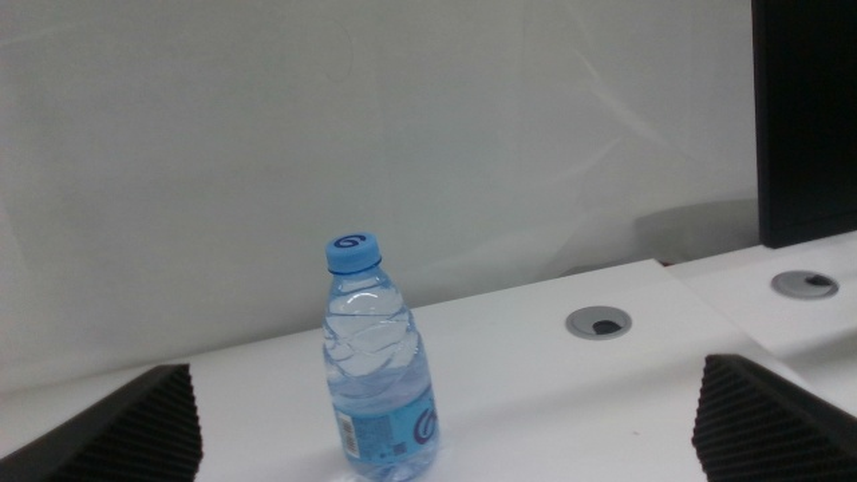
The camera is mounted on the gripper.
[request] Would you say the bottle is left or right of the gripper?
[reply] left
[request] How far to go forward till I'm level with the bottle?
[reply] 0.222 metres
